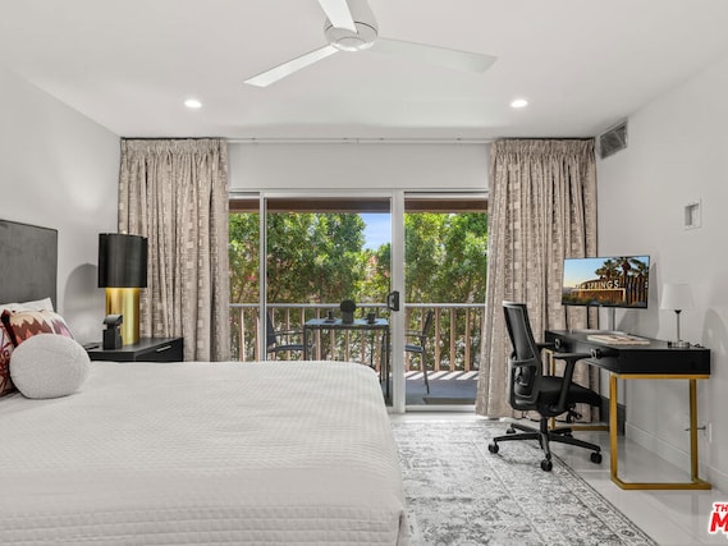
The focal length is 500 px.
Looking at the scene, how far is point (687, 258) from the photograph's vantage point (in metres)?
3.30

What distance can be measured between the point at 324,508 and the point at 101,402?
1248mm

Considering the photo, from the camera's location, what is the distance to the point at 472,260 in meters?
5.02

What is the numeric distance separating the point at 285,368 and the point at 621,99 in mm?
3025

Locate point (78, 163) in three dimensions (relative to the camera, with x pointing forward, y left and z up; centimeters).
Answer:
(384, 222, 86)

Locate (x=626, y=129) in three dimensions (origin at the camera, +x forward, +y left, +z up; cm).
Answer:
(404, -213, 116)

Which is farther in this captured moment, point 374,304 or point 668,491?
point 374,304

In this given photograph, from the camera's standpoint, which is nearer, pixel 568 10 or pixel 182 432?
pixel 182 432

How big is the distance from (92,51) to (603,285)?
3823mm

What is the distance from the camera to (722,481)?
2.96m

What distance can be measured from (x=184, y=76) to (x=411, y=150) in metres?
2.21

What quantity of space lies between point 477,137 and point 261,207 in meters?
2.12

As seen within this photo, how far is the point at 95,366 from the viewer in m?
2.79

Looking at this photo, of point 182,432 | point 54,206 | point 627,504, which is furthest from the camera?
point 54,206

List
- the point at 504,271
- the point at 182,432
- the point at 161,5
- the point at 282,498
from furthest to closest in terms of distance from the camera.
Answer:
the point at 504,271 → the point at 161,5 → the point at 182,432 → the point at 282,498

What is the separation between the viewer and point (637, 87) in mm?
3371

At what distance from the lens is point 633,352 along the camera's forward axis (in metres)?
3.05

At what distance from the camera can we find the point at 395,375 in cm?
473

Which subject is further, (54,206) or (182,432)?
(54,206)

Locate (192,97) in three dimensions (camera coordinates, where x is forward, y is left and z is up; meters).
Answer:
(3.52, 1.22, 1.25)

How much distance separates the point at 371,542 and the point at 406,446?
2.68 m

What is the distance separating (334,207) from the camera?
476 cm

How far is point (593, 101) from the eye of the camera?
3640mm
